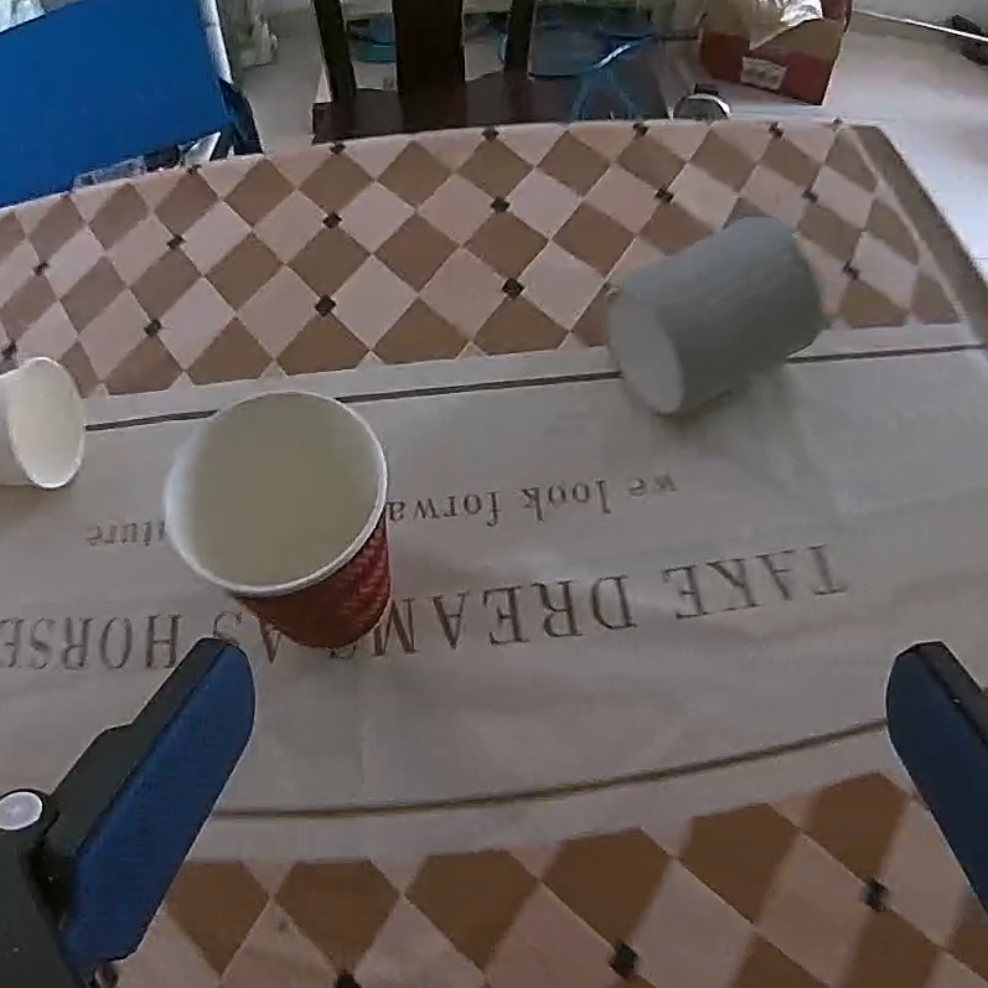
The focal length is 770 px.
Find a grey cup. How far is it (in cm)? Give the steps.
Pixel: (718, 329)
Endpoints: (681, 251), (749, 384)
Apparent size = sqrt((749 - 681)^2 + (384 - 251)^2) = 149 px
Actual size ≈ 8.2 cm
Depth = focal length * actual size / apparent size = 770 * 8.2 / 149 = 42.4 cm
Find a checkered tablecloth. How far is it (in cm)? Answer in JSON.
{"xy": [449, 924], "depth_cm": 28.2}
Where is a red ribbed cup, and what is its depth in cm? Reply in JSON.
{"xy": [288, 527], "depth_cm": 30.1}
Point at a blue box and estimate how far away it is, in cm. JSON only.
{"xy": [77, 94], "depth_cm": 90.5}
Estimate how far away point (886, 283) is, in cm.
52.0
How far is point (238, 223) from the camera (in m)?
0.515
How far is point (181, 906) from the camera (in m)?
0.270
